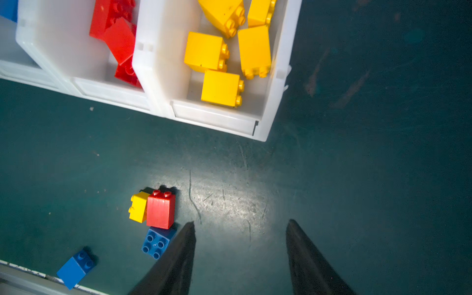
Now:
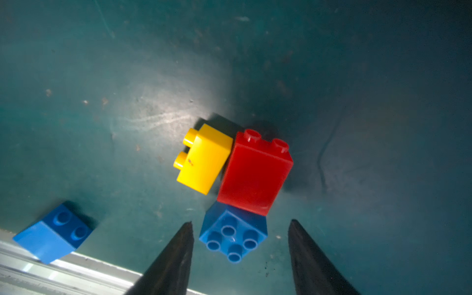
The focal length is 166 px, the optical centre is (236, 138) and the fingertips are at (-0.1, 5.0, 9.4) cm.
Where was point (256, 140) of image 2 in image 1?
[157, 193]
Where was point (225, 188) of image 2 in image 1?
[148, 218]
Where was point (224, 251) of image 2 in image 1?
[151, 252]
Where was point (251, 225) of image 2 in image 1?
[161, 235]
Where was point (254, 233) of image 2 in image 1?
[163, 239]
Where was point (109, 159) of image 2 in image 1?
[105, 216]
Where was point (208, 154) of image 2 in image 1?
[139, 203]
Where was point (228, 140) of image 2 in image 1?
[148, 196]
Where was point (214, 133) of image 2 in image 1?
[143, 194]
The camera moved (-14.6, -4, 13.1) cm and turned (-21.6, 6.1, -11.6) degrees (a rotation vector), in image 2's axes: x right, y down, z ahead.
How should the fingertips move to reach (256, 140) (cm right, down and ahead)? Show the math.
In image 1: (157, 193)
Lens distortion: small
Corrected for the turn = (157, 193) rotated by (21.6, -6.1, 11.6) degrees = (134, 111)
Disparity in x = 134 - 256 = -122 px
Pixels from centre = 134 - 236 = -102 px
Depth = (focal length · move right - pixels from centre · move ahead) / disparity = (166 · (-14.6) - (-102) · 13.1) / (-122) = (-2423.6 - (-1336.2)) / (-122) = -1087.4 / (-122) = 8.9 cm
Right of the camera = (x - centre x) · depth / focal length = (256 - 236) · 8.9 / 166 = 1.1 cm
Down from the camera = (y - centre y) · depth / focal length = (140 - 138) · 8.9 / 166 = 0.1 cm
Offset = (right, down, depth) - fingertips = (1.1, 0.1, 8.9) - (-0.1, 5.0, 9.4) = (1.2, -4.9, -0.5) cm
Between the fingers? no
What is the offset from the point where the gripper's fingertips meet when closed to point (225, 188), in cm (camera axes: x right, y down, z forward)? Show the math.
In image 1: (148, 218)
Lens distortion: small
Corrected for the turn = (148, 218) rotated by (21.6, -6.1, 11.6) degrees = (124, 133)
Disparity in x = 124 - 225 = -101 px
Pixels from centre = 124 - 236 = -112 px
Depth = (focal length · move right - pixels from centre · move ahead) / disparity = (166 · (-14.6) - (-112) · 13.1) / (-101) = (-2423.6 - (-1467.2)) / (-101) = -956.4 / (-101) = 9.5 cm
Right of the camera = (x - centre x) · depth / focal length = (225 - 236) · 9.5 / 166 = -0.6 cm
Down from the camera = (y - centre y) · depth / focal length = (188 - 138) · 9.5 / 166 = 2.9 cm
Offset = (right, down, depth) - fingertips = (-0.6, 2.9, 9.5) - (-0.1, 5.0, 9.4) = (-0.5, -2.1, 0.1) cm
Between the fingers? no
